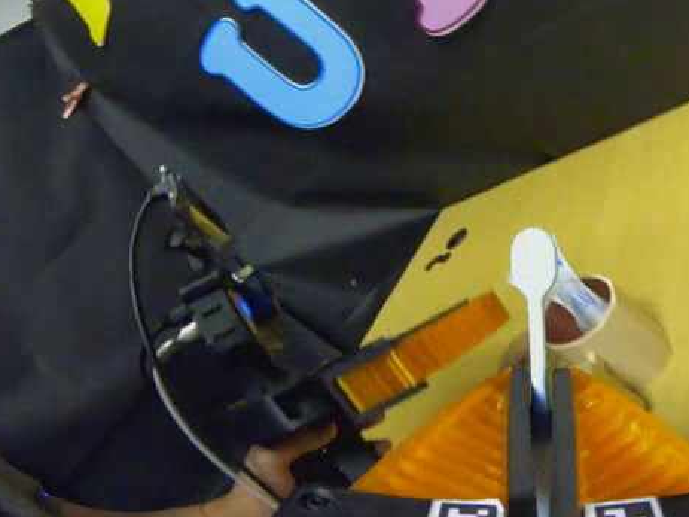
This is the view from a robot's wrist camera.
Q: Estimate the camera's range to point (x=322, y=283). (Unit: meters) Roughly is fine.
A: About 1.27 m
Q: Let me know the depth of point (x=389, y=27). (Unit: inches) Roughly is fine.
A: About 25 in
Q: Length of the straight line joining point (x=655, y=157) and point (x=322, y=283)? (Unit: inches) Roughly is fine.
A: About 36 in
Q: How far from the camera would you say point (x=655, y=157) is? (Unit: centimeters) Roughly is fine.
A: About 52 cm
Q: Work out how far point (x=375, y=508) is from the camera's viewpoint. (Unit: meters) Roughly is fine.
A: About 0.08 m
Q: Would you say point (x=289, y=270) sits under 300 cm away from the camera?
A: Yes
